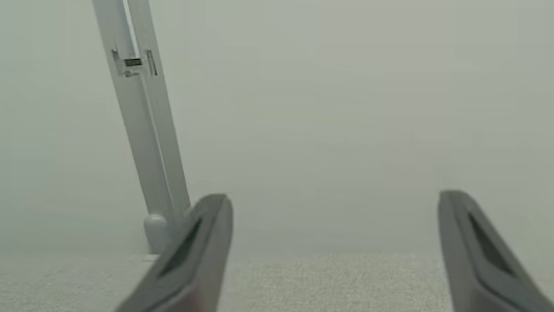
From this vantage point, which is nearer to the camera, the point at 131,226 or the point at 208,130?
the point at 208,130

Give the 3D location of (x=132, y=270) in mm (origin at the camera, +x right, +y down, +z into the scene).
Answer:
(-134, 109, 499)

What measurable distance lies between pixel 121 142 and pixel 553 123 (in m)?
0.63

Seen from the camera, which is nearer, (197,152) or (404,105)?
(404,105)

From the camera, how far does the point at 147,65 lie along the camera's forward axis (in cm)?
75.7

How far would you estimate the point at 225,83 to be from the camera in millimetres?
746

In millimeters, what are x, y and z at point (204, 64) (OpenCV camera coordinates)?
(-99, -128, 741)

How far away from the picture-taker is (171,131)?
2.599 feet

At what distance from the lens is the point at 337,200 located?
2.589 feet

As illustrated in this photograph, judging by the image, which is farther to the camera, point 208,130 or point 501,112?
point 208,130

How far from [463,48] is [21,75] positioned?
25.02 inches

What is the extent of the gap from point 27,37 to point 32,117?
0.12 m

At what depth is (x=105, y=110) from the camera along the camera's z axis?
79.6 cm

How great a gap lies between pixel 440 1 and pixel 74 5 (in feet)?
1.63

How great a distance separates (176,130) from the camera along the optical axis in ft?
2.60

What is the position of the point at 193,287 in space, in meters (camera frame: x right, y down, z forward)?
(-0.014, 0.022, 0.087)

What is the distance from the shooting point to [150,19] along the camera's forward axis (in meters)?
0.73

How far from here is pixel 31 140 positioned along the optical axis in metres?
0.84

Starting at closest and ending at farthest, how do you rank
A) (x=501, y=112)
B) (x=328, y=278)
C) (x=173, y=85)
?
(x=328, y=278) → (x=501, y=112) → (x=173, y=85)

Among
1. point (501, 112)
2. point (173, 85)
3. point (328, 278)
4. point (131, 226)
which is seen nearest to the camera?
point (328, 278)

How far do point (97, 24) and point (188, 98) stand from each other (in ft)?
0.52

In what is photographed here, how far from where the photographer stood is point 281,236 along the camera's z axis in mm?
834

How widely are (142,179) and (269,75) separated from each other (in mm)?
273
